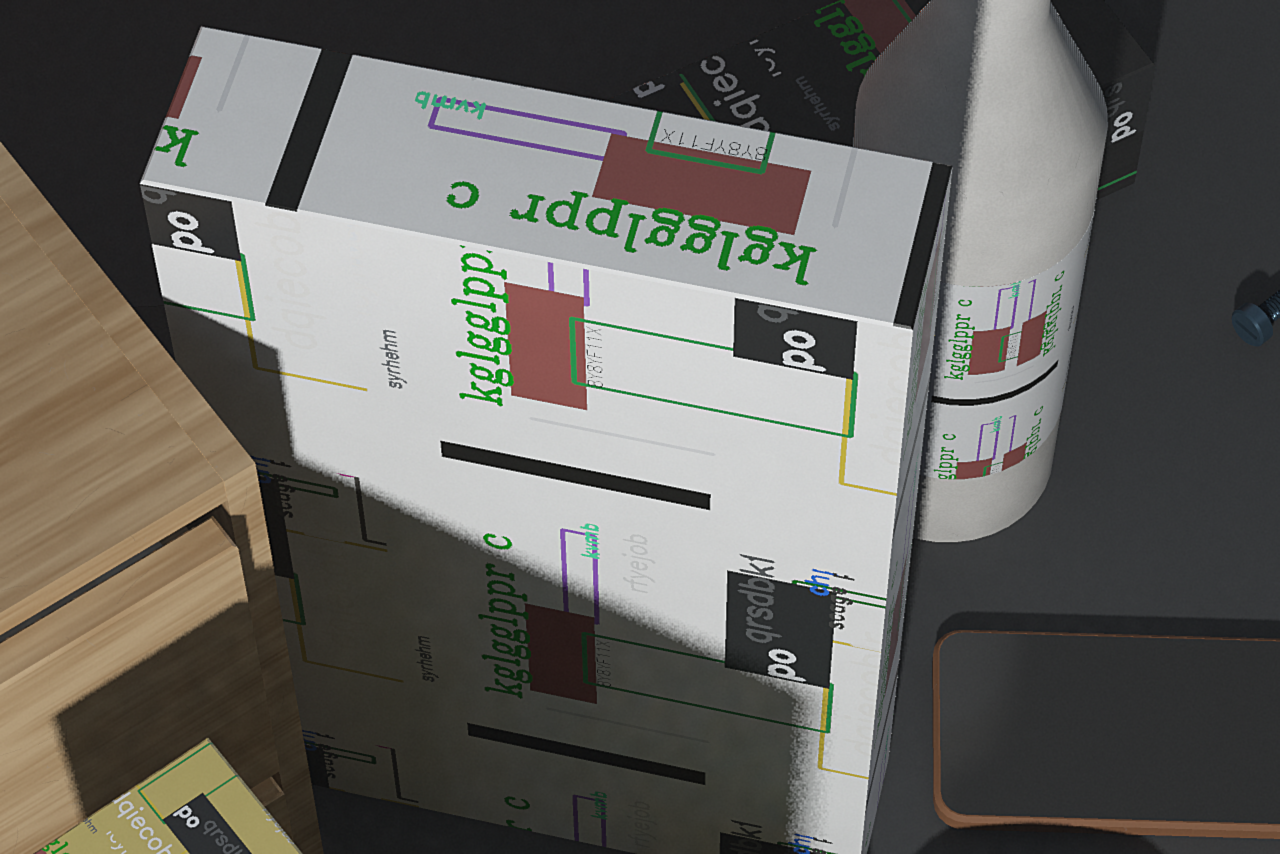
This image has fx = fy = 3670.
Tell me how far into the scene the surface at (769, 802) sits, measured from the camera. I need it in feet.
about 3.7 ft
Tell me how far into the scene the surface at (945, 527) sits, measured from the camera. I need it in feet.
about 4.1 ft
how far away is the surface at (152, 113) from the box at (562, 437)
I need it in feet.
about 1.4 ft
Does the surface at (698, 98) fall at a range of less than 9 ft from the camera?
yes
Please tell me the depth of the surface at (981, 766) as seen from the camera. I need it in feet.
about 3.9 ft
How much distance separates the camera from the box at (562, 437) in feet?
about 3.2 ft
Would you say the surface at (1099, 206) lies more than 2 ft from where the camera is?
yes
